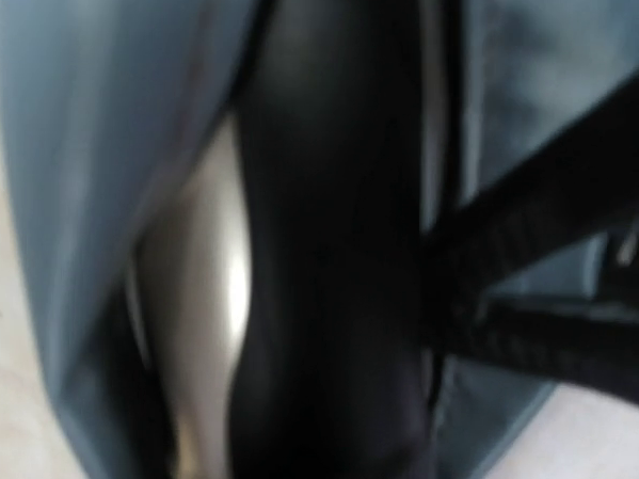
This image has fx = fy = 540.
The spot at pixel <406, 312> and the spot at pixel <534, 437>: distance? Report lengths in centimeters.
25.0 centimetres
Along the viewing direction, how far away is the spot at pixel <602, 470>? Report lengths in centimeters.
35.7 centimetres
Tell me how far into the scene the spot at pixel <406, 312> sits, measured from the camera. Report lengths in centimeters.
9.2 centimetres
